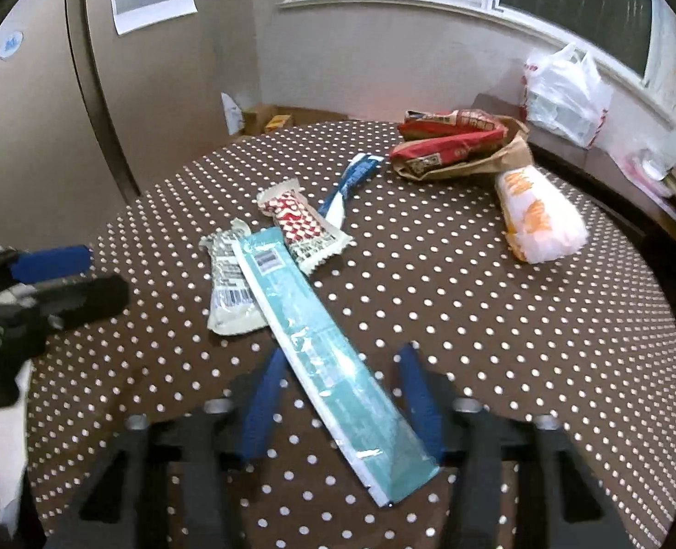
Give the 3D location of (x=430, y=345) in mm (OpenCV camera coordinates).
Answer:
(42, 33, 123)

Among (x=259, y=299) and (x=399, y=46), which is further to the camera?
(x=399, y=46)

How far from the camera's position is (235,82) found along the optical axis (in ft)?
3.862

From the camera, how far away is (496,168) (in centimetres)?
18.0

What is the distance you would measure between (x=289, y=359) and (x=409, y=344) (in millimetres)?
50

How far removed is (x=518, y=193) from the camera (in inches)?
6.41

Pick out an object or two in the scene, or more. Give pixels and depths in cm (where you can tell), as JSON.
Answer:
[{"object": "white-grey wrapper", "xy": [230, 294], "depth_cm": 13.4}, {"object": "red-white wrapper", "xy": [306, 230], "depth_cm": 16.1}, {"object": "long teal wrapper", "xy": [320, 340], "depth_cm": 11.9}, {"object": "blue-white wrapper", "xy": [352, 179], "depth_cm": 19.2}, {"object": "brown polka-dot cloth", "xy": [476, 340], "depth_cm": 12.4}, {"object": "white plastic bag", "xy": [563, 96]}]

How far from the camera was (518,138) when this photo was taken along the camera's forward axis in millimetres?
162

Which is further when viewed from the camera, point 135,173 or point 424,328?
point 135,173

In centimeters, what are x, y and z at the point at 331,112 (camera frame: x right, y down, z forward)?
(-2.8, -70.6, 110.2)

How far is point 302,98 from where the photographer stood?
1.124 meters

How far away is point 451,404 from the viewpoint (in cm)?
7.4

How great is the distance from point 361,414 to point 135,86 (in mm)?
927

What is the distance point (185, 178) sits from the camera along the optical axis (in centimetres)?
21.5

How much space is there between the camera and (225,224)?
0.173m

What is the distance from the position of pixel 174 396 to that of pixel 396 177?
8.02 inches

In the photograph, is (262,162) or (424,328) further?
(262,162)

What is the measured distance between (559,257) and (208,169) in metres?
0.278
